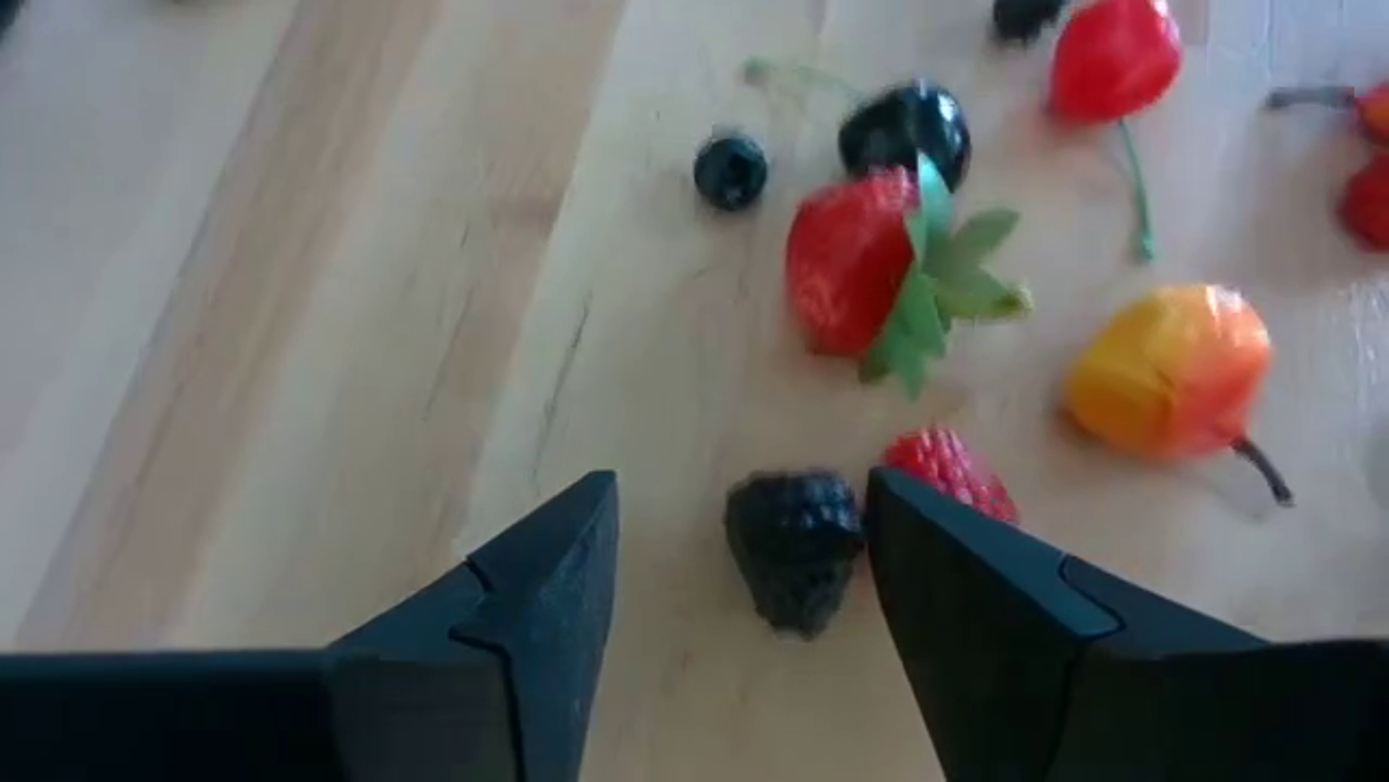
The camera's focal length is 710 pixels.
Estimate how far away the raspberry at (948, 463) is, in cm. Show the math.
Physical span ≈ 2.1 cm
Edge pixels: (896, 438), (1005, 491)
Span in the image = √((1005 − 896)² + (491 − 438)²) = 121 px
Distance from the camera = focal length × physical span / span in the image = 710 × 2.1 / 121 = 12.3 cm
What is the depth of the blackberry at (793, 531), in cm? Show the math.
Physical span ≈ 2.6 cm
Edge pixels: (793, 472), (793, 633)
Span in the image = 633 − 472 = 161 px
Distance from the camera = focal length × physical span / span in the image = 710 × 2.6 / 161 = 11.5 cm
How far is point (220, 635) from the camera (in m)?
0.123
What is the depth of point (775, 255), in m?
0.144
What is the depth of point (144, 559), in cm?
12.7
